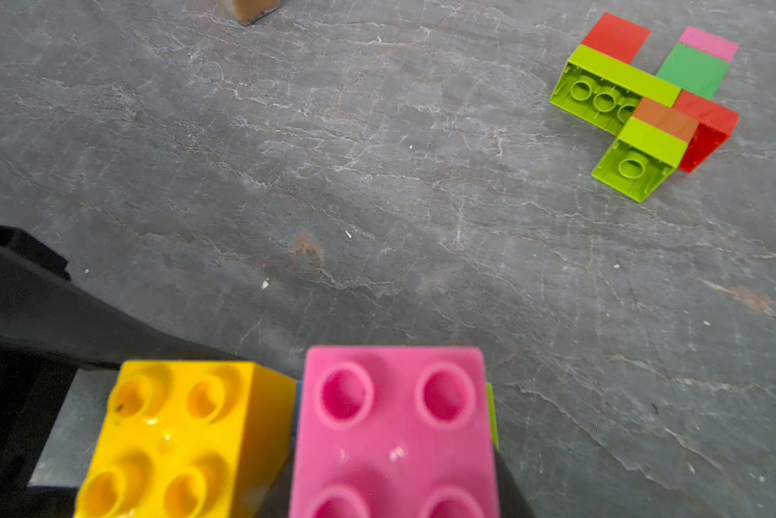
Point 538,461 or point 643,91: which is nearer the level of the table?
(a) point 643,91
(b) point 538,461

b

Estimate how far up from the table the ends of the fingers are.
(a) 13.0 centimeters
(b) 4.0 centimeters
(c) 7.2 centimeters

c

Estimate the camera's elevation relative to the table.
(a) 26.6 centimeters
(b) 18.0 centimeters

b

